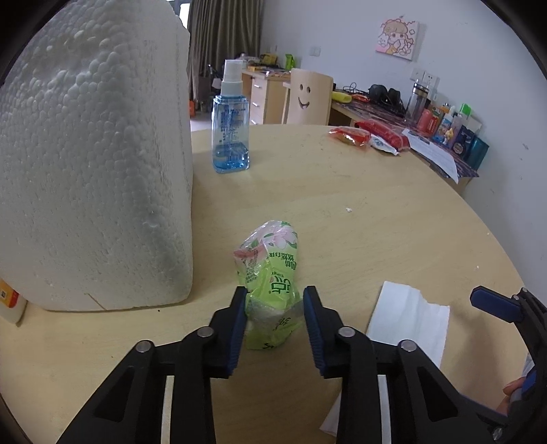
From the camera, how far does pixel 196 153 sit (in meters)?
0.26

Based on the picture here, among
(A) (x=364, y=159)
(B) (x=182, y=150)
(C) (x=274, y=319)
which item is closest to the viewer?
(C) (x=274, y=319)

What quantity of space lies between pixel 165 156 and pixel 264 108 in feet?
5.05

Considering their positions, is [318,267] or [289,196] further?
[289,196]

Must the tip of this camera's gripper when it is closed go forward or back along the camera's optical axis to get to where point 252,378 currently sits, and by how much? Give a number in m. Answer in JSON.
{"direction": "back", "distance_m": 0.029}

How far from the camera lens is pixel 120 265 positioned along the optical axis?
80mm

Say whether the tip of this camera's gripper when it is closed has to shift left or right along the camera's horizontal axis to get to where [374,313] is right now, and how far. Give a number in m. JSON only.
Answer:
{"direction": "right", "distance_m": 0.070}

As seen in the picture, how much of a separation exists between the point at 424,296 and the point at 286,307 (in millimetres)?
138

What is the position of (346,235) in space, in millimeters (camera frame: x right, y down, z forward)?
(66, -3, 187)

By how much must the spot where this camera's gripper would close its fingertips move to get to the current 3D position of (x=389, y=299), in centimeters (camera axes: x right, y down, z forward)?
(8.3, 1.0, 0.1)

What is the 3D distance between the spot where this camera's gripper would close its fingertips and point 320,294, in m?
0.04

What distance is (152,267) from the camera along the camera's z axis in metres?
0.09

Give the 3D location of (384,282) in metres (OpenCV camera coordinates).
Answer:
(0.085, 0.035, 0.145)

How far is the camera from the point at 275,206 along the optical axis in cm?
20.1

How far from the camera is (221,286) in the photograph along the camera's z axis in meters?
0.14

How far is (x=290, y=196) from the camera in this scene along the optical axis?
0.701 ft

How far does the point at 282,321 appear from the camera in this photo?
0.10 meters

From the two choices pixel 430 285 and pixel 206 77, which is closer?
pixel 430 285

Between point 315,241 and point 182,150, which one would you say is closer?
point 182,150

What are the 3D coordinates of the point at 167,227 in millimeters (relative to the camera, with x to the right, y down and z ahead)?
(-46, -4, 82)

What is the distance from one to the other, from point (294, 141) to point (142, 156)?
11.68 inches

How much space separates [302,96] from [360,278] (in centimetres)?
90.2

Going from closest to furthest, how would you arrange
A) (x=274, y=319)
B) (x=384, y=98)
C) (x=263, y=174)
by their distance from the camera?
(x=274, y=319), (x=263, y=174), (x=384, y=98)

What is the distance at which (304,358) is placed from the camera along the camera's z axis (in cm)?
11.3

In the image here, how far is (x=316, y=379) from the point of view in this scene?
0.341ft

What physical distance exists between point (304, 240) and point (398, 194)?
0.582 ft

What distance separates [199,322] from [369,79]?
60.56 inches
